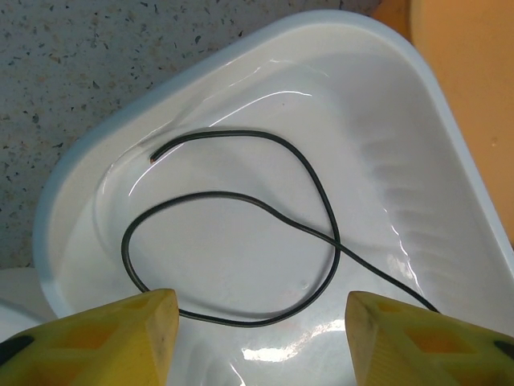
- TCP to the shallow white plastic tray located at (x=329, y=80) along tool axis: 9.5 centimetres
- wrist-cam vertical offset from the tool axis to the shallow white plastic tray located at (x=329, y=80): up 5.2 centimetres
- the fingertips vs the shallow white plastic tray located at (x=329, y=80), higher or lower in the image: lower
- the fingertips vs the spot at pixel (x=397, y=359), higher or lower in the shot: higher
